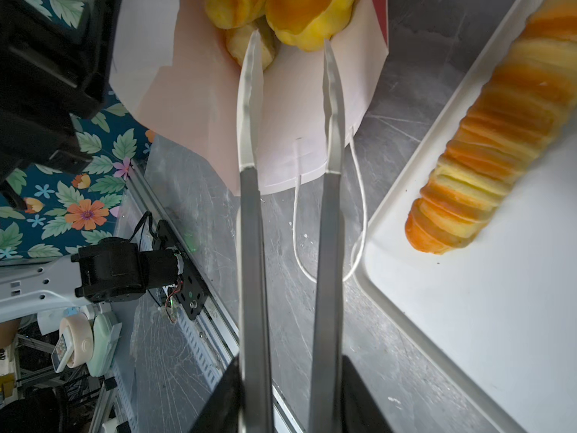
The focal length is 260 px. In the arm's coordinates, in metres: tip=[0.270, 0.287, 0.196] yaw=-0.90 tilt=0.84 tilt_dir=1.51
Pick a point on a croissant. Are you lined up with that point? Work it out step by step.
Croissant: pixel (564, 54)
Spot straight below the gripper: (414, 290)
Gap right in the picture ≈ 0.096 m
Gap up in the picture ≈ 0.146 m
Picture right, in the arm's axes = (cos(yaw), sin(yaw)) = (cos(-0.90), sin(-0.90)) = (0.622, -0.783)
Picture up, in the arm's axes = (-sin(yaw), cos(yaw)) = (0.783, 0.622)
Move = gap right × picture right + gap up × picture up = 0.096 × (0.622, -0.783) + 0.146 × (0.783, 0.622) = (0.174, 0.016) m
Target = tip + move = (0.270, 0.287) + (0.174, 0.016) = (0.444, 0.303) m
Length of the move = √(0.174² + 0.016²) = 0.175 m
Lined up (within 0.02 m)? 0.175 ≥ 0.02, so no
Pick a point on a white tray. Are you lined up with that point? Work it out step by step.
White tray: pixel (518, 311)
Spot straight below the gripper: (414, 290)
Gap right in the picture ≈ 0.070 m
Gap up in the picture ≈ -0.007 m
Picture right, in the arm's axes = (cos(yaw), sin(yaw)) = (cos(-0.90), sin(-0.90)) = (0.622, -0.783)
Picture up, in the arm's axes = (-sin(yaw), cos(yaw)) = (0.783, 0.622)
Move = gap right × picture right + gap up × picture up = 0.070 × (0.622, -0.783) + (-0.007) × (0.783, 0.622) = (0.038, -0.059) m
Target = tip + move = (0.270, 0.287) + (0.038, -0.059) = (0.308, 0.228) m
Length of the move = √(0.038² + (-0.059)²) = 0.070 m
Lined up (within 0.02 m)? 0.070 ≥ 0.02, so no
